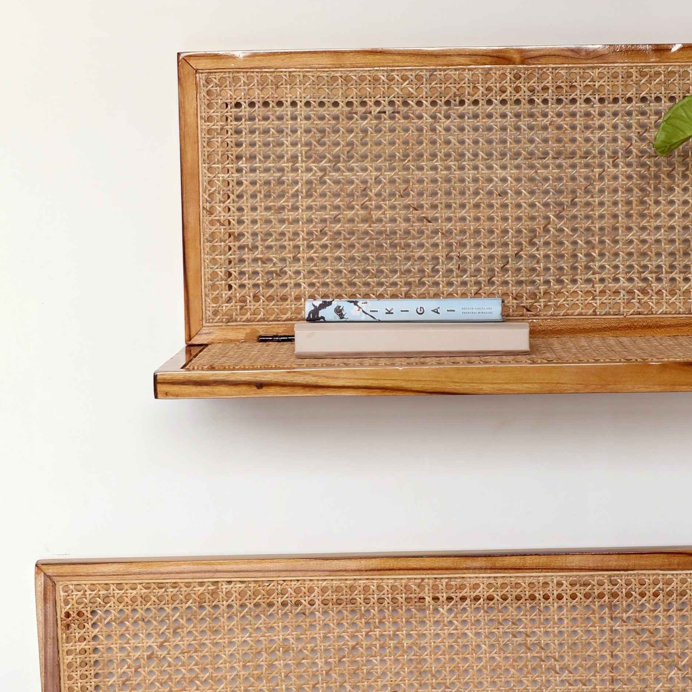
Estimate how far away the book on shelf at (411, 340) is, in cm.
120.7
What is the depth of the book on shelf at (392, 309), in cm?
125.5
